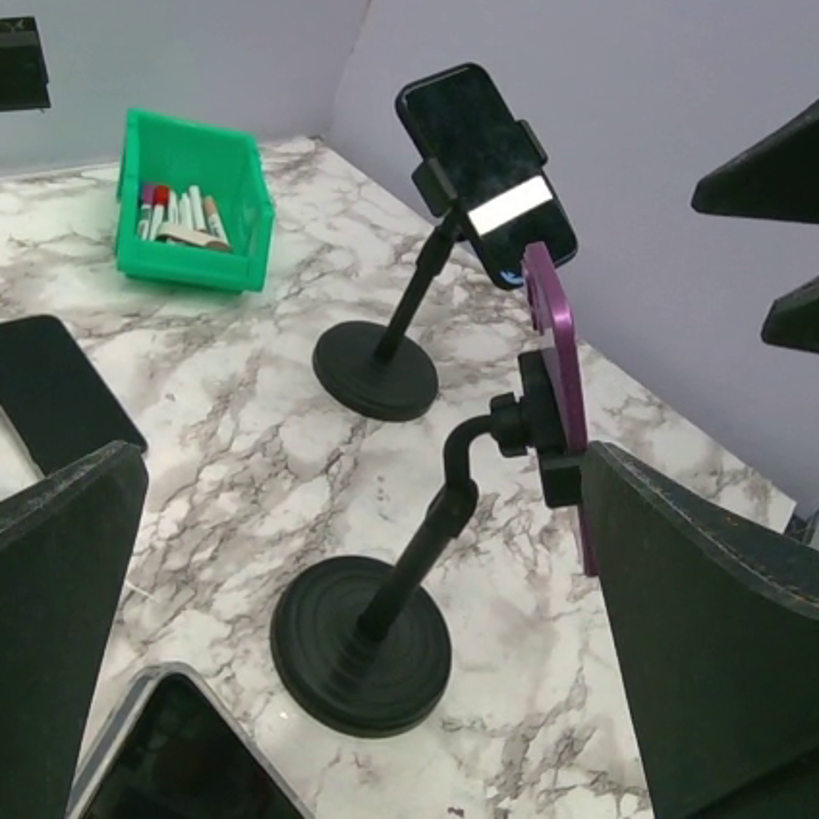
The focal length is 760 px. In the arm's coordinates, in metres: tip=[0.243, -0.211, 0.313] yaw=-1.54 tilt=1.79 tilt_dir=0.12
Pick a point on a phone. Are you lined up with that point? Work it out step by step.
Phone: at (566, 344)
Spot straight below the gripper: (201, 794)
Offset right in the picture ≈ 0.083 m
Offset up in the picture ≈ 0.117 m
Picture right, in the arm's axes = (cos(yaw), sin(yaw)) = (cos(-1.54), sin(-1.54)) = (0.031, -1.000)
Picture up, in the arm's axes = (-sin(yaw), cos(yaw)) = (1.000, 0.031)
Move = offset right × picture right + offset up × picture up = 0.083 × (0.031, -1.000) + 0.117 × (1.000, 0.031) = (0.120, -0.079) m
Target = tip + move = (0.243, -0.211) + (0.120, -0.079) = (0.363, -0.290) m
Distance to move = √(0.120² + (-0.079)²) = 0.144 m
Lined up (within 0.02 m)? 0.144 ≥ 0.02, so no
